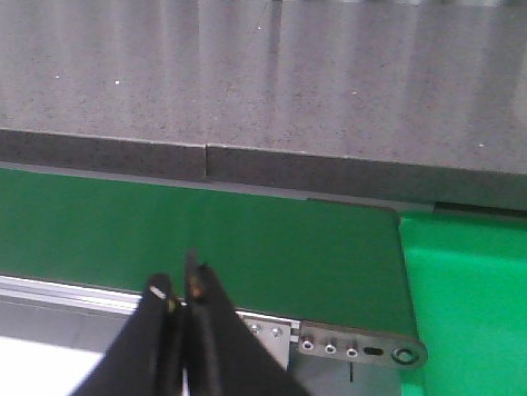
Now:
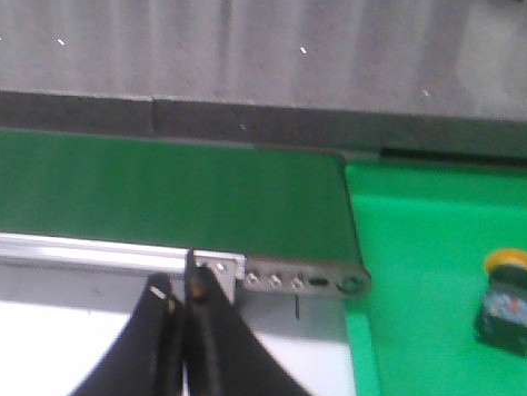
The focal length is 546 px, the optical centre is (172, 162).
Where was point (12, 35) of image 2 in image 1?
[70, 74]
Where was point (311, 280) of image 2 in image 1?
[366, 349]
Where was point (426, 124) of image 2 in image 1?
[482, 179]
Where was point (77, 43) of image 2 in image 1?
[131, 84]
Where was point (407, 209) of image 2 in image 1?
[461, 263]
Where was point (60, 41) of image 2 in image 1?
[115, 81]
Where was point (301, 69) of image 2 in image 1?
[352, 114]
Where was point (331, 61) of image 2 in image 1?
[384, 107]
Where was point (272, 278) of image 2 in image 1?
[327, 346]
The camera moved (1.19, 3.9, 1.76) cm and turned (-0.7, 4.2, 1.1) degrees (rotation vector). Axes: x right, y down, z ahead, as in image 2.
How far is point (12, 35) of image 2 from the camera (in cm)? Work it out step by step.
In image 1: (70, 74)
Lens distortion: small
With the camera's turn undone = (70, 74) rotated by (0.7, -4.2, -1.1) degrees = (26, 68)
Shift in y = 68 - 35 = 33 px
Pixels from centre = 68 - 162 = -94 px
Depth = (focal length × move down - pixels from centre × move ahead) / shift = (546 × 3.9 - (-94) × 1.76) / 33 = (2129.4 - (-165.44)) / 33 = 2294.84 / 33 = 69.5 cm
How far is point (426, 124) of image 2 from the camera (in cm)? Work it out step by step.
In image 1: (482, 179)
Lens distortion: small
With the camera's turn undone = (482, 179) rotated by (0.7, -4.2, -1.1) degrees = (431, 166)
Shift in y = 166 - 124 = 42 px
Pixels from centre = 166 - 162 = 4 px
Depth = (focal length × move down - pixels from centre × move ahead) / shift = (546 × 3.9 - 4 × 1.76) / 42 = (2129.4 - 7.04) / 42 = 2122.36 / 42 = 50.5 cm
